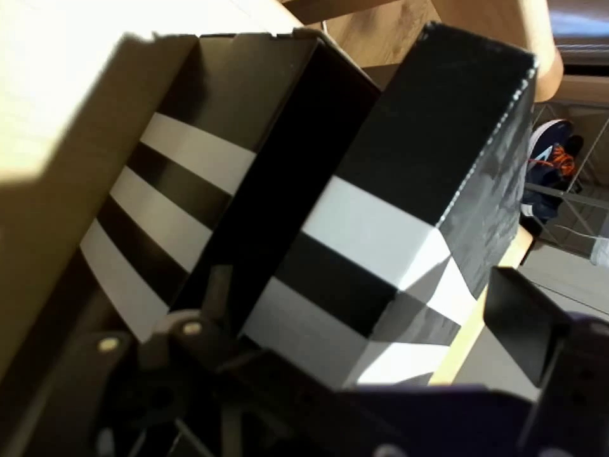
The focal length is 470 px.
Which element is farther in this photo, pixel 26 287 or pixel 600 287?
pixel 600 287

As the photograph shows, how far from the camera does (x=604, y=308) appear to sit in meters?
1.88

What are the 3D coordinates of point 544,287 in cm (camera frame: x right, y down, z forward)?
(103.9, 25.6, 210.2)

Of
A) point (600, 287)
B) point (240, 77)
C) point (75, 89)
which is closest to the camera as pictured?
point (240, 77)

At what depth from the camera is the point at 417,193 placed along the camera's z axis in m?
0.15

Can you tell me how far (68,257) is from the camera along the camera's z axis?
291 millimetres

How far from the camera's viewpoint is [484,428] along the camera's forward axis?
0.288 ft

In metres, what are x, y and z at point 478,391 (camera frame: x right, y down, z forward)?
(0.036, 0.034, 0.099)

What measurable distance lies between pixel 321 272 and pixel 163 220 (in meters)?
0.10

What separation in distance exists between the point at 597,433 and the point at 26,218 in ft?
0.94

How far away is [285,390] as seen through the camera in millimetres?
87

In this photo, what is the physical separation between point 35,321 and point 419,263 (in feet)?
0.85

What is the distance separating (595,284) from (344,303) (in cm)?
215.9

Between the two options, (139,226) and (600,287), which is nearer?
(139,226)

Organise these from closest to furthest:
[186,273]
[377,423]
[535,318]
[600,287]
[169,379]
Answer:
[377,423]
[169,379]
[535,318]
[186,273]
[600,287]

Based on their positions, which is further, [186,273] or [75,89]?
[75,89]

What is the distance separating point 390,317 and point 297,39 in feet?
0.41

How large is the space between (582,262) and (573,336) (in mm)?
2229

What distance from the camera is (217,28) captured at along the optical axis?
290mm

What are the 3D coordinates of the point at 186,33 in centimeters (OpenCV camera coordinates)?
(-7.2, -11.9, 28.1)

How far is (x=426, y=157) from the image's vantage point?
0.15 meters

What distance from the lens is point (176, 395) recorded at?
0.11m

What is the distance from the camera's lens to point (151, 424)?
11.3 cm
